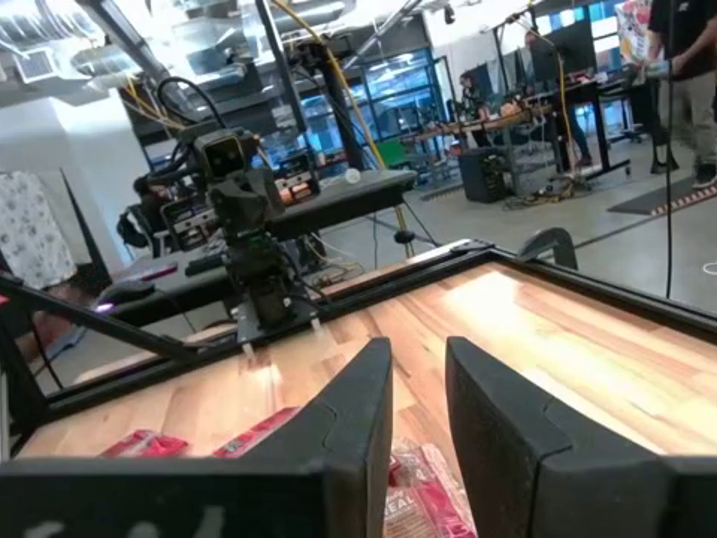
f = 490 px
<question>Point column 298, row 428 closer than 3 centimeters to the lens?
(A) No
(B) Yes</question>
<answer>A</answer>
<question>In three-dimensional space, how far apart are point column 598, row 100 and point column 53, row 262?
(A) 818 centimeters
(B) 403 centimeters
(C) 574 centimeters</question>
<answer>C</answer>
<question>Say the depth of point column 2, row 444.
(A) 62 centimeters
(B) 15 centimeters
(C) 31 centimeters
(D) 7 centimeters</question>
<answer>A</answer>
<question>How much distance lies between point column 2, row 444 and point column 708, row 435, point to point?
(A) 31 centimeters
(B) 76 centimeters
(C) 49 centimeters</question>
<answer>B</answer>
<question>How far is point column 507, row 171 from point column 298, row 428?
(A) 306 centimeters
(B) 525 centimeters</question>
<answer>B</answer>
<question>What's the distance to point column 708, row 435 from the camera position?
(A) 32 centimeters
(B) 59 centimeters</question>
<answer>A</answer>
